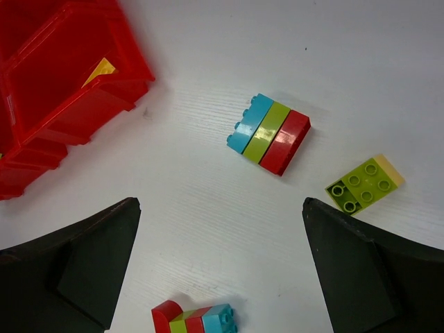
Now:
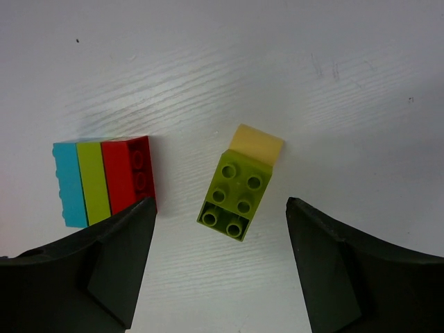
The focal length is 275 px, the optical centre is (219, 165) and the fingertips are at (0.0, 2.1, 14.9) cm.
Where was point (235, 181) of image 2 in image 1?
[371, 177]
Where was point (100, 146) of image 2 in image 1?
[289, 111]
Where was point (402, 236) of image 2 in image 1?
out of view
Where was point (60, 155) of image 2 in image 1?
[257, 102]
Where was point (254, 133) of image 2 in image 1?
[389, 163]
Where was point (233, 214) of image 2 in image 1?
[354, 197]
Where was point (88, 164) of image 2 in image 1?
[272, 117]
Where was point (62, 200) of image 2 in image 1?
[235, 129]
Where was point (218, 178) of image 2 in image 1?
[360, 169]
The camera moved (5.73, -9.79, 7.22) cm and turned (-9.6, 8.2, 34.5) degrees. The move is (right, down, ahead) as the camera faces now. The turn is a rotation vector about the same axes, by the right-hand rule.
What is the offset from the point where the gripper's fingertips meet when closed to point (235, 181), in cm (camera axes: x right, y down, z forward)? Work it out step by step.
In image 1: (371, 177)
Lens distortion: small
Without the rotation = (371, 177) rotated by (9.6, -8.2, -34.5) degrees = (297, 59)
Disparity in y = 59 - 181 = -122 px
Pixels from centre = 59 - 165 = -106 px
Depth = (focal length × move down - pixels from centre × move ahead) / disparity = (275 × (-9.79) - (-106) × 7.22) / (-122) = (-2692.25 - (-765.32)) / (-122) = -1926.93 / (-122) = 15.8 cm
Right of the camera = (x - centre x) × depth / focal length = (235 - 219) × 15.8 / 275 = 0.9 cm
Down from the camera = (y - centre y) × depth / focal length = (181 - 165) × 15.8 / 275 = 0.9 cm
From the fingertips = (right, down, depth) - fingertips = (0.9, 0.9, 15.8) - (0.0, 2.1, 14.9) = (0.9, -1.2, 0.9) cm
If I closed now, would that point be between the fingertips? maybe
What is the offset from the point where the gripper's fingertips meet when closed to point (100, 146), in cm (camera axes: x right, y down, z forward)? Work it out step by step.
In image 1: (289, 111)
Lens distortion: small
Without the rotation = (289, 111) rotated by (9.6, -8.2, -34.5) degrees = (195, 45)
Disparity in y = 45 - 146 = -101 px
Pixels from centre = 45 - 165 = -120 px
Depth = (focal length × move down - pixels from centre × move ahead) / disparity = (275 × (-9.79) - (-120) × 7.22) / (-101) = (-2692.25 - (-866.4)) / (-101) = -1825.85 / (-101) = 18.1 cm
Right of the camera = (x - centre x) × depth / focal length = (100 - 219) × 18.1 / 275 = -7.8 cm
Down from the camera = (y - centre y) × depth / focal length = (146 - 165) × 18.1 / 275 = -1.3 cm
From the fingertips = (right, down, depth) - fingertips = (-7.8, -1.3, 18.1) - (0.0, 2.1, 14.9) = (-7.8, -3.4, 3.2) cm
If I closed now, would that point be between the fingertips? no
